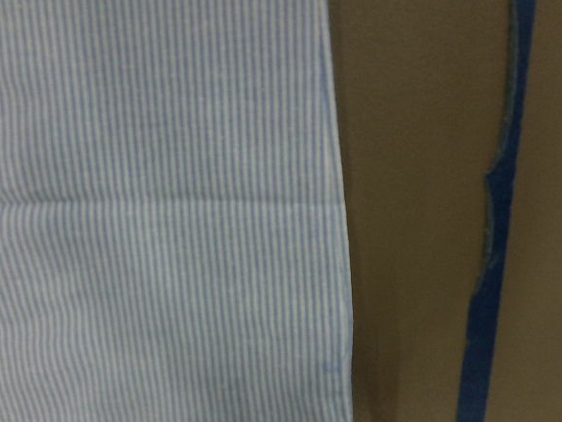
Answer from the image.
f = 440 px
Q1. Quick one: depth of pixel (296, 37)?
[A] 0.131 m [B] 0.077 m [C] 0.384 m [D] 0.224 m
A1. A

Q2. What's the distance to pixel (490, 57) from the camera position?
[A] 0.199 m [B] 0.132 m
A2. B

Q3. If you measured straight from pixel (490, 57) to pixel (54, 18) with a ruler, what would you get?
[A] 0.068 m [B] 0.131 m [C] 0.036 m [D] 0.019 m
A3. B

